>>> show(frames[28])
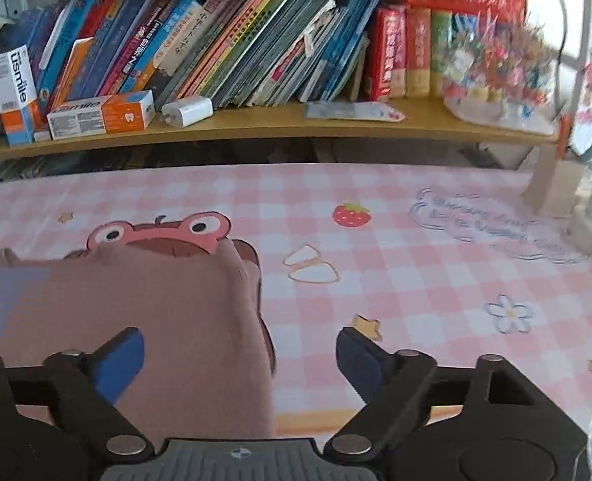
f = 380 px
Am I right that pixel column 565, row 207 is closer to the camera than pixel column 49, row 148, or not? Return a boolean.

true

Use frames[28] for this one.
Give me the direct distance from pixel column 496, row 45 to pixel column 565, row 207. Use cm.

22.0

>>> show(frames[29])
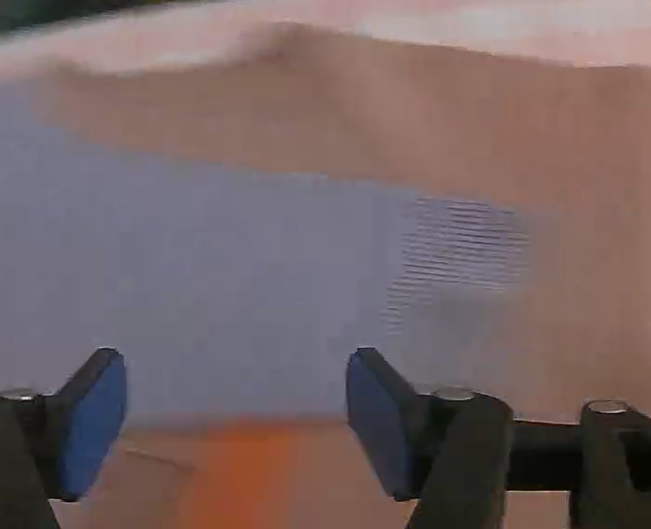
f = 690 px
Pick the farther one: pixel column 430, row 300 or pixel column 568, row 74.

pixel column 568, row 74

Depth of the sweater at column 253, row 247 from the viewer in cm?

24.1

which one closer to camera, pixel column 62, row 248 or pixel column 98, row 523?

pixel column 98, row 523

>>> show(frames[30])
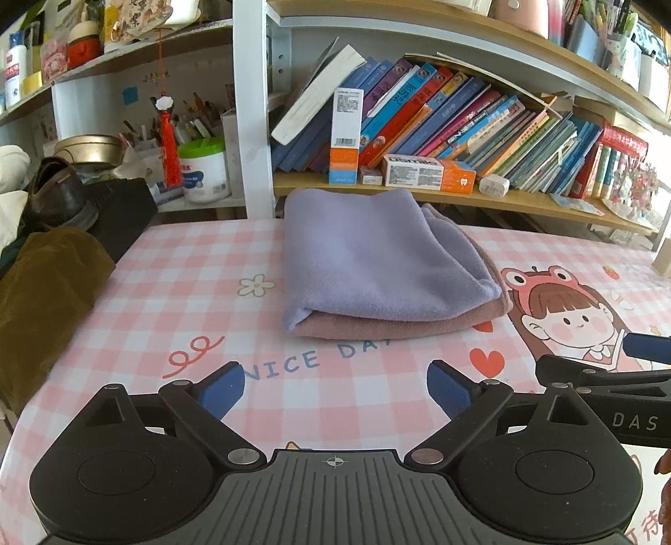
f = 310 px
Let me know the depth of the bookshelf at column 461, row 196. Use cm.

43.7

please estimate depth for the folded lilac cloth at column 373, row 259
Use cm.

26.6

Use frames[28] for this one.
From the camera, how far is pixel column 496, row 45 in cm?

40.5

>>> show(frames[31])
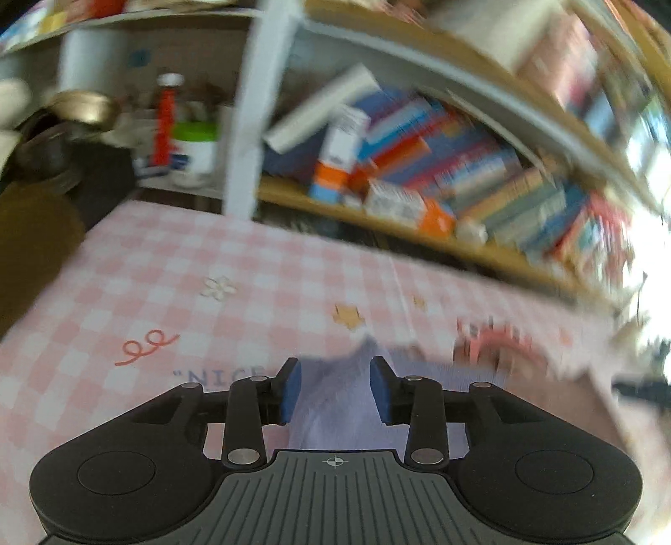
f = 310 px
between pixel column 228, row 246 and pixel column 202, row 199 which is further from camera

pixel column 202, row 199

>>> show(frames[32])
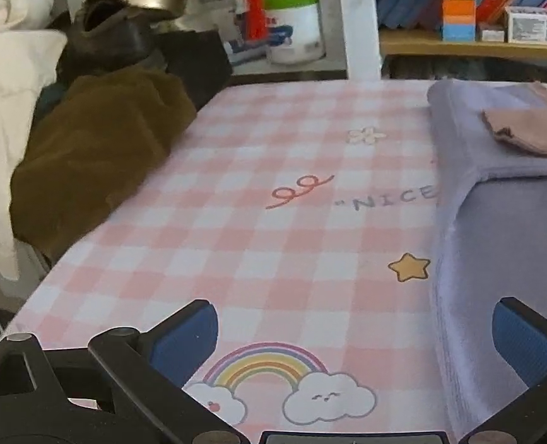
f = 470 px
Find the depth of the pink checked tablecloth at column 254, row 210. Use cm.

35.4

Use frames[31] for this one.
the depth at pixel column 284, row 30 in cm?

26.8

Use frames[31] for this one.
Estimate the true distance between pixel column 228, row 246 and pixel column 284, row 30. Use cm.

27.6

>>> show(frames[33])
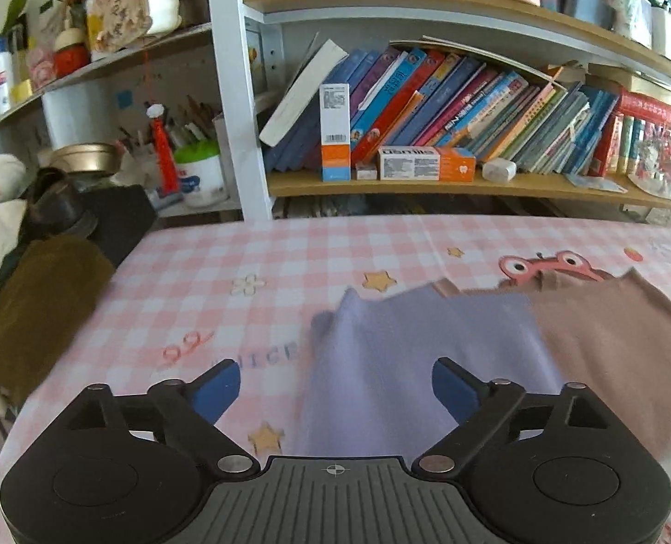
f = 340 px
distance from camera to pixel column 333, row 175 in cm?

47.7

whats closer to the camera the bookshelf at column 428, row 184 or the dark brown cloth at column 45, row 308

dark brown cloth

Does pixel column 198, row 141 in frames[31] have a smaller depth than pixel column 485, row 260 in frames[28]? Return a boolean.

false

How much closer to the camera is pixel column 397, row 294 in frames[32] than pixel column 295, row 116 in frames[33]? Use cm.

13.8

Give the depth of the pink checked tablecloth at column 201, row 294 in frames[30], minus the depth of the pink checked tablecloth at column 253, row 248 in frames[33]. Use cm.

-12.2

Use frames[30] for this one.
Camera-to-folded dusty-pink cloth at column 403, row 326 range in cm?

24.7

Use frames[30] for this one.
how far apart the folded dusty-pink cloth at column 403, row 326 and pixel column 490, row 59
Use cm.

60.8

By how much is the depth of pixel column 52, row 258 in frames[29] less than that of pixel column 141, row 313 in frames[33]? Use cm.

6.7

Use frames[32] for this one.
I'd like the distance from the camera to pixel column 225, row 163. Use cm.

42.6

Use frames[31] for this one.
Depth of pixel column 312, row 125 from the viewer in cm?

34.6

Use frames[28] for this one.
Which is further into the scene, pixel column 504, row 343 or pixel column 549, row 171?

pixel column 549, row 171

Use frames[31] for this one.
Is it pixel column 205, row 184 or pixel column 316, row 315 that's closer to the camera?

pixel column 316, row 315

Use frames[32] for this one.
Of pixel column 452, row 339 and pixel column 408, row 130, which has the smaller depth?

pixel column 452, row 339

